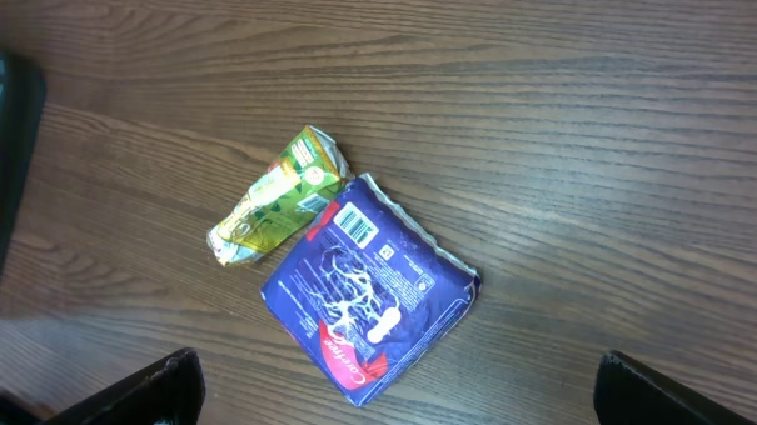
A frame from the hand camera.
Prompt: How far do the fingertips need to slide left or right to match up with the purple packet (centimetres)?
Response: Left: 2.1 cm

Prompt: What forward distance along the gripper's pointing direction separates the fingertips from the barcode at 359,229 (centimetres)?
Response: 19.0 cm

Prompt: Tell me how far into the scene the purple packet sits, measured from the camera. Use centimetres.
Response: 28.3 cm

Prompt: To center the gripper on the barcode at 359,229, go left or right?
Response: Left

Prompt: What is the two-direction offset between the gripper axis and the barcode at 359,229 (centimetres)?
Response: Left: 2.8 cm; down: 5.3 cm

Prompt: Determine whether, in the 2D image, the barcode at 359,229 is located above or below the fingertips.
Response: Above

